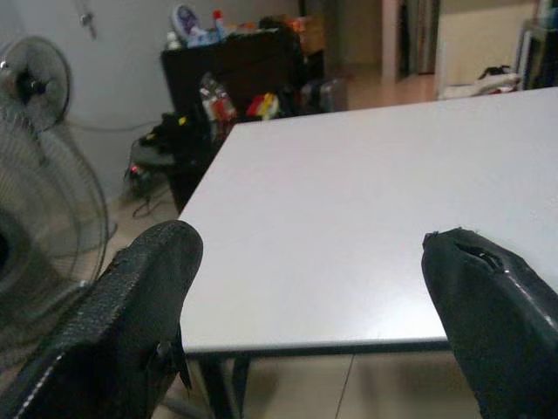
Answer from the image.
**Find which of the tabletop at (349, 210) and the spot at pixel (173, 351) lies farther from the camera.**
the tabletop at (349, 210)

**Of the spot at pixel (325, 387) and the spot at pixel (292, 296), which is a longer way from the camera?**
the spot at pixel (325, 387)

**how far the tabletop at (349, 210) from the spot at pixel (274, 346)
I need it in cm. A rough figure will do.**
20 centimeters

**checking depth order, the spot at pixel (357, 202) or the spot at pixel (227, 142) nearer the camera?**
the spot at pixel (357, 202)

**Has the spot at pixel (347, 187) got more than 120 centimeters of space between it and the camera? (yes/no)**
no

